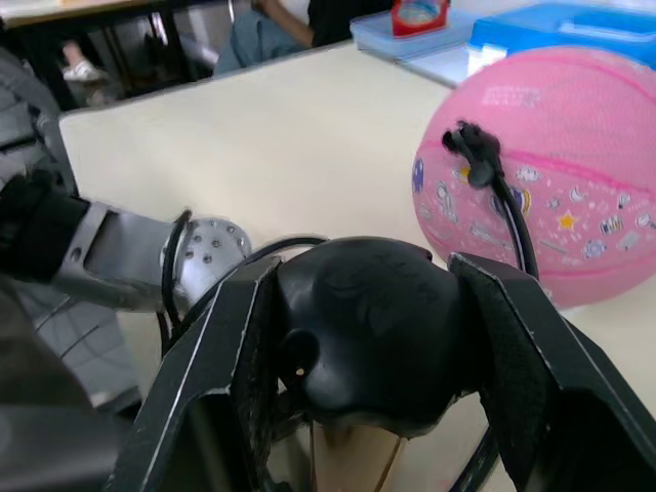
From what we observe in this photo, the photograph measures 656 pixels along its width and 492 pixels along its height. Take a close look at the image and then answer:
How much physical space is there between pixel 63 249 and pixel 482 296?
0.243m

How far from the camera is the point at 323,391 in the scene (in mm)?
69

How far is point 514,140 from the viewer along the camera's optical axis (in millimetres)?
217

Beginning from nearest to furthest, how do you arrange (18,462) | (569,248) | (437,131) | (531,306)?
(531,306)
(569,248)
(437,131)
(18,462)

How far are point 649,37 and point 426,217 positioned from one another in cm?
41.3

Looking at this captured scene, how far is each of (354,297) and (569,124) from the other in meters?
0.194

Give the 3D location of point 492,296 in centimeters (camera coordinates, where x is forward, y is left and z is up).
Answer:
(7.5, -3.1, -1.0)

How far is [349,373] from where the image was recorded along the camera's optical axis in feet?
0.227

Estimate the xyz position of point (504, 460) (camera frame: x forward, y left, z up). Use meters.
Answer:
(0.072, -0.032, -0.039)

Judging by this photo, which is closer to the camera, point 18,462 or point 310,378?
point 310,378

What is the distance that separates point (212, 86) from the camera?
0.722 meters

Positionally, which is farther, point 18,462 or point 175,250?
point 18,462

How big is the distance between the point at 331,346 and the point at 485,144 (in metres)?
0.174

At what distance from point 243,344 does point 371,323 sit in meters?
0.023

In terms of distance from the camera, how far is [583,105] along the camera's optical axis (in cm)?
20.7

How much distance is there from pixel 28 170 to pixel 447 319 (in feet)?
0.876

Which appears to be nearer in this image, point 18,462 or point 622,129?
point 622,129

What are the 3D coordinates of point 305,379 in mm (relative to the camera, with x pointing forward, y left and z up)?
(72, 4, -24)

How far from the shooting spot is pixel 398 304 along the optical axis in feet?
0.246

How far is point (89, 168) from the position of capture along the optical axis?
1.698 feet

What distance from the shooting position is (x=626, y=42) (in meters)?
0.451

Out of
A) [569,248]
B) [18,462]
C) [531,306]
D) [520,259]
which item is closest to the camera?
[531,306]

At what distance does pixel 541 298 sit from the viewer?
0.069m
